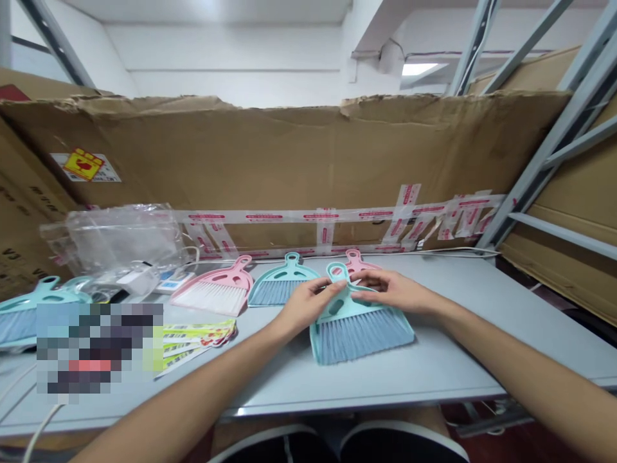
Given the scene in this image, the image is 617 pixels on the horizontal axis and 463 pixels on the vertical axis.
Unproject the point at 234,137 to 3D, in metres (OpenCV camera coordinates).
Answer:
(-0.131, -0.222, 0.374)

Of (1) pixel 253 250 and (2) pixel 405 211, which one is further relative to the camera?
(1) pixel 253 250

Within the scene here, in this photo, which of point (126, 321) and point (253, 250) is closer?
point (126, 321)

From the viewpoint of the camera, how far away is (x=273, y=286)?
484 mm

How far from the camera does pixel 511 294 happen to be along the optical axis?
1.444 ft

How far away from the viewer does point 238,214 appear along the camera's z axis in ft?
1.589

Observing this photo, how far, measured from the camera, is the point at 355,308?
13.97 inches

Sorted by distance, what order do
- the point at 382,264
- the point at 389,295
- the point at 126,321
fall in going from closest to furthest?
the point at 389,295 → the point at 126,321 → the point at 382,264

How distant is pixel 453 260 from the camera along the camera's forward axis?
0.560 metres

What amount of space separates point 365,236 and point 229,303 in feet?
1.286

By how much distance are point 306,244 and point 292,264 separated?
84mm

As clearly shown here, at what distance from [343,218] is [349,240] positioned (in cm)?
11.7

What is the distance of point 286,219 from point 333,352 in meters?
0.349

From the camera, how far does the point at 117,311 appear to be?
15.40 inches

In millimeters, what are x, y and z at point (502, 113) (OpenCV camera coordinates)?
(357, -289, 361)

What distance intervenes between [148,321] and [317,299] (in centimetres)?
36.6

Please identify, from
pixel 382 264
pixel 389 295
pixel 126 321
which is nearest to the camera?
pixel 389 295

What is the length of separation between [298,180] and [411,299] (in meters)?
0.356

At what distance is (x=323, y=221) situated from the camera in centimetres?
49.3

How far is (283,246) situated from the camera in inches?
23.11

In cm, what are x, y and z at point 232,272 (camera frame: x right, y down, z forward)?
(-19.3, 14.1, 53.5)

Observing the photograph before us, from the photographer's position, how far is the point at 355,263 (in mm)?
537

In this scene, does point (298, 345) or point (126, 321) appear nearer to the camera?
point (298, 345)
